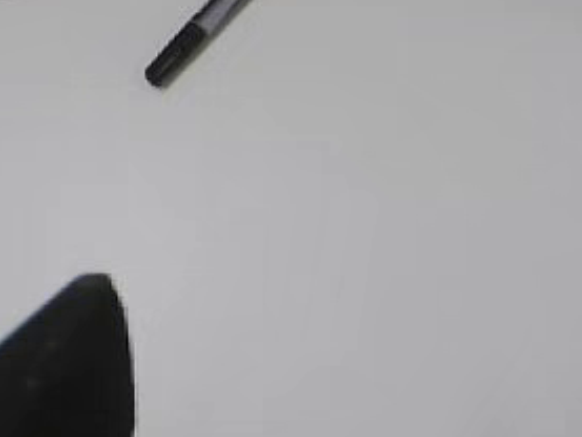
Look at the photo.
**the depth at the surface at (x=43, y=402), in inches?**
Approx. 3.8 inches

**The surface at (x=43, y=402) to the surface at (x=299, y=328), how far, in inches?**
Approx. 10.0 inches

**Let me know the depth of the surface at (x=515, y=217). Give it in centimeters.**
Approx. 36.0 centimeters

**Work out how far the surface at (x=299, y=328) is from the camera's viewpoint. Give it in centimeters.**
Approx. 34.8 centimeters

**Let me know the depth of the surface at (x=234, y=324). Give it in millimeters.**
Approx. 350 millimeters

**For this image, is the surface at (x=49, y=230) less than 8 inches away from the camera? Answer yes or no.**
No

